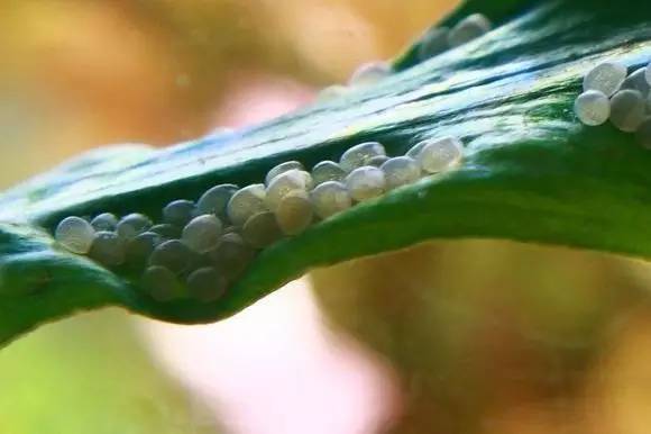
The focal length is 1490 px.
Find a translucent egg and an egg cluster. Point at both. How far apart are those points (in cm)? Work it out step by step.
Translucent egg: at (286, 187), depth ≈ 5.5 cm
Egg cluster: at (246, 218), depth ≈ 5.4 cm
Gap in the image plane ≈ 0.2 cm
Depth gap = 5.5 − 5.4 = 0.1 cm
Total distance = √(gap in the image plane² + depth gap²) = √(0.2² + 0.1²) = 0.2 cm
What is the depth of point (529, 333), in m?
0.072
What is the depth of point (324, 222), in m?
0.052
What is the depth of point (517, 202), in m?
0.051
